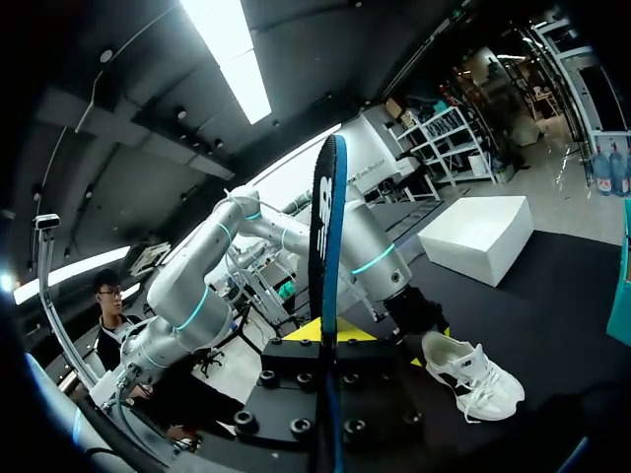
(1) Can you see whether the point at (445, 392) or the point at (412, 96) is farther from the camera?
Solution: point at (412, 96)
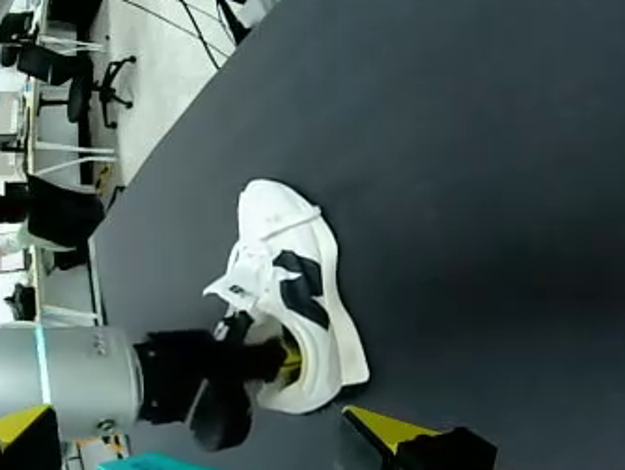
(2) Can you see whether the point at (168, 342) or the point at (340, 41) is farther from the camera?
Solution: point at (340, 41)
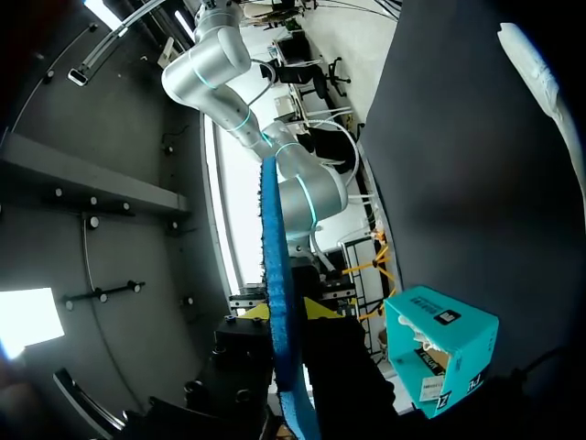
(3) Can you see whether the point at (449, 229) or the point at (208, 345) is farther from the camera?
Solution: point at (208, 345)
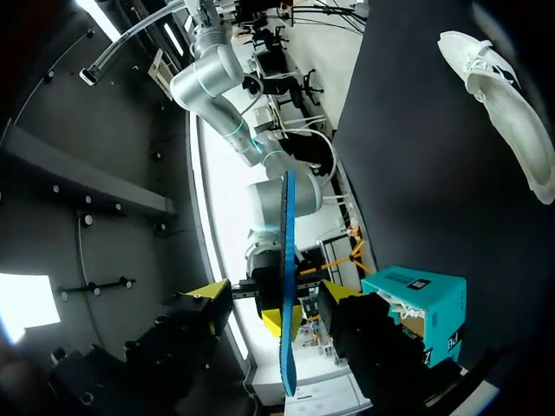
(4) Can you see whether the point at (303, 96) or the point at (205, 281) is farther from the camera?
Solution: point at (303, 96)
